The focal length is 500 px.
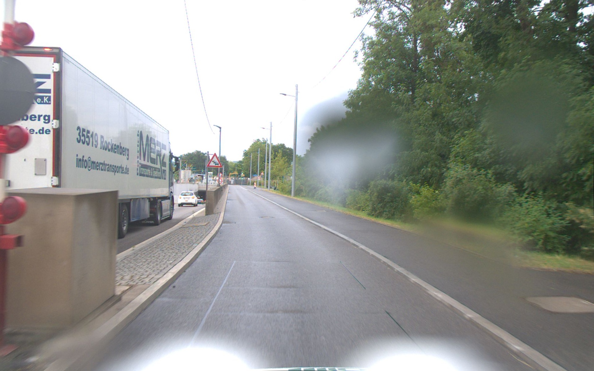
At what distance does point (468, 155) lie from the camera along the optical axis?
18.8 m

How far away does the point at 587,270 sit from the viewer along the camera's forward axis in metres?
8.60

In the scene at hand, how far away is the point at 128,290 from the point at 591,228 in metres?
8.15

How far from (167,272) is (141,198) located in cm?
927

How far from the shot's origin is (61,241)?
479cm

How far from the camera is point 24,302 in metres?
4.77

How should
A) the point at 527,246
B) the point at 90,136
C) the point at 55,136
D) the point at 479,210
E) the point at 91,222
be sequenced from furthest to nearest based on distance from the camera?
the point at 479,210 → the point at 527,246 → the point at 90,136 → the point at 55,136 → the point at 91,222

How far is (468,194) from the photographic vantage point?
14.8 m

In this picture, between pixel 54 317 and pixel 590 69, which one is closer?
pixel 54 317

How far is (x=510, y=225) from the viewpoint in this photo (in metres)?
13.3

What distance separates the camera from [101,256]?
5.49 meters

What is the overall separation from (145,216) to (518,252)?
12.5 metres

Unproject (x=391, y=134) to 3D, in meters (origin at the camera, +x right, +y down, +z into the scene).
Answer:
(4.97, -2.54, 27.75)

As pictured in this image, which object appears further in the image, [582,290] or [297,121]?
[297,121]

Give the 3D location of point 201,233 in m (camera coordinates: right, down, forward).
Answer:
(-3.00, 1.46, 14.98)

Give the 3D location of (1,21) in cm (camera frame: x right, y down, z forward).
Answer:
(-239, -122, 397)

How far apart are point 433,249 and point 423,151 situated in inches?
530

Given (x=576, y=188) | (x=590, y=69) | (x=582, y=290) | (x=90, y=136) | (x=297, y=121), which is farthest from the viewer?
(x=297, y=121)

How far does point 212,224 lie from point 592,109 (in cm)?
1266

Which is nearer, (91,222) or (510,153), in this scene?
(91,222)

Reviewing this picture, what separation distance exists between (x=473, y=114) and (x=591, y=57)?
5.74 metres

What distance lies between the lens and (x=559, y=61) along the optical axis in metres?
20.6

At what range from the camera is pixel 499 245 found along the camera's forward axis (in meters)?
13.0
